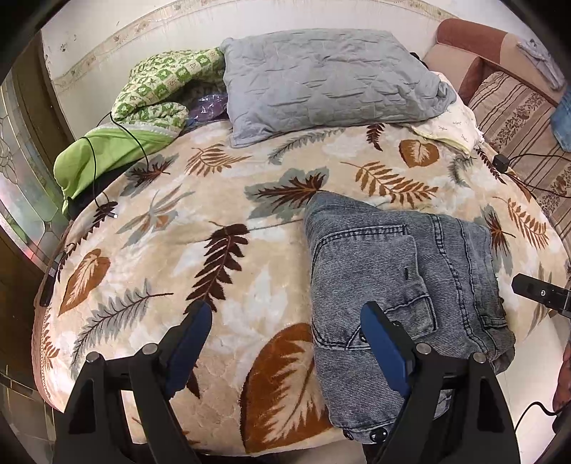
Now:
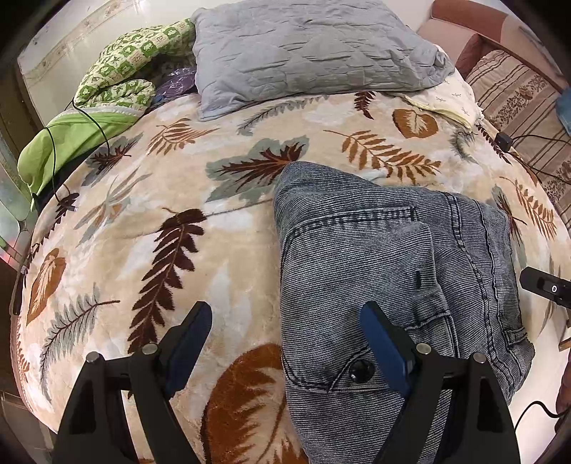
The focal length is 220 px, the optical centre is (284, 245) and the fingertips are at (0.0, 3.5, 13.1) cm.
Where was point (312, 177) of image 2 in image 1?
[334, 204]
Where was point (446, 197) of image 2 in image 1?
[431, 217]
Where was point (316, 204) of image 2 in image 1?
[337, 223]
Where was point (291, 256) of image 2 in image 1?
[320, 257]
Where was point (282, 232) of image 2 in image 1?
[313, 241]
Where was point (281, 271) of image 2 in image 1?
[312, 269]
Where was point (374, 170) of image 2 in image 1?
[381, 197]
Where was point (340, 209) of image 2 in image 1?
[354, 226]
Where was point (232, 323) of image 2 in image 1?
[272, 309]
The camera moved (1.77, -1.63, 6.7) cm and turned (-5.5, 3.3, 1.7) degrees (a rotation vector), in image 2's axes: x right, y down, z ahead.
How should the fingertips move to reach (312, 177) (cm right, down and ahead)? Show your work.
Same point in image 1: (334, 204)
Lens distortion: small
With the camera's turn undone = (334, 204) rotated by (5.5, -3.3, -1.7) degrees = (320, 181)
Shift in x = 320 - 312 = 8 px, too small to triangulate
Depth by eye: about 16.8 cm
Right of the camera: about 2.2 cm
Down from the camera: about -5.4 cm
From the fingertips = (right, down, depth) - fingertips = (2.2, -5.4, 16.8) - (0.0, 3.5, 13.1) = (2.2, -8.9, 3.7) cm
Between the fingers? no
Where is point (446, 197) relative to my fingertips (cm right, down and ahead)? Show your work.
Same point in image 1: (431, 217)
Lens distortion: too large to triangulate
Depth by eye: about 13.8 cm
Right of the camera: about 13.1 cm
Down from the camera: about -3.9 cm
From the fingertips = (right, down, depth) - fingertips = (13.1, -3.9, 13.8) - (0.0, 3.5, 13.1) = (13.1, -7.4, 0.7) cm
Between the fingers? no
